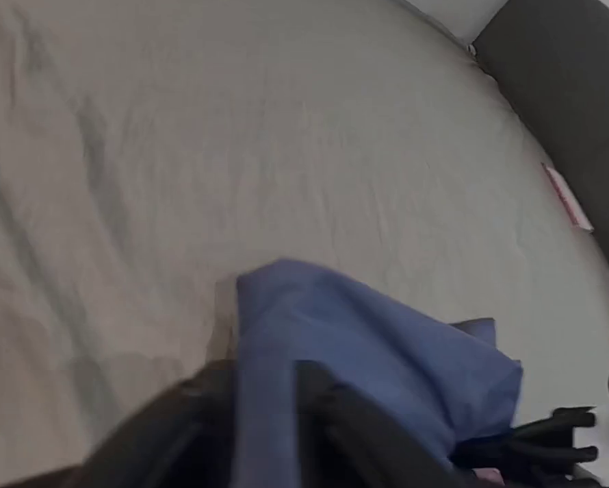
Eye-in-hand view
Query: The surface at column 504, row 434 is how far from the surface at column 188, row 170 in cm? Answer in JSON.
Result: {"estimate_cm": 27.5}
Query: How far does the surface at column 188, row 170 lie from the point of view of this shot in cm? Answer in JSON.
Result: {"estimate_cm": 24.6}
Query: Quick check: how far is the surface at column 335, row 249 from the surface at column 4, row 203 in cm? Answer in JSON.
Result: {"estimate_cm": 22.0}
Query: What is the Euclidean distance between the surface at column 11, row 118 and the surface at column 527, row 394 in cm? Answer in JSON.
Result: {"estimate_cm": 49.3}
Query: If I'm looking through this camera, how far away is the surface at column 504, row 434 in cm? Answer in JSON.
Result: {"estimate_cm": 21.9}
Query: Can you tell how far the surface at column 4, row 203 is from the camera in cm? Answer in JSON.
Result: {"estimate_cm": 16.0}
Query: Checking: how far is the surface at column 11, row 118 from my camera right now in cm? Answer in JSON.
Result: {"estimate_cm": 18.2}
